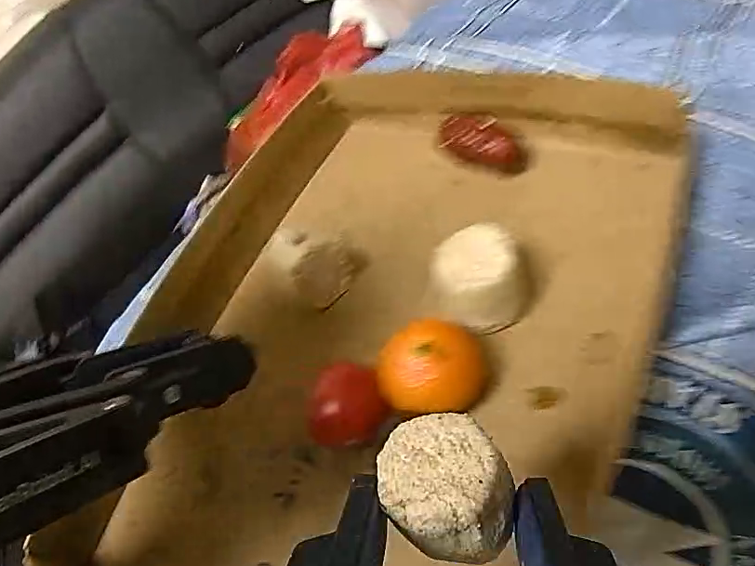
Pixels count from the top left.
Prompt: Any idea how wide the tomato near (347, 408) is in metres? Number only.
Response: 0.028

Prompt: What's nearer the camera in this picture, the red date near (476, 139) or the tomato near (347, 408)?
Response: tomato

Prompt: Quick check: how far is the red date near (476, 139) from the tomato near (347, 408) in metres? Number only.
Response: 0.143

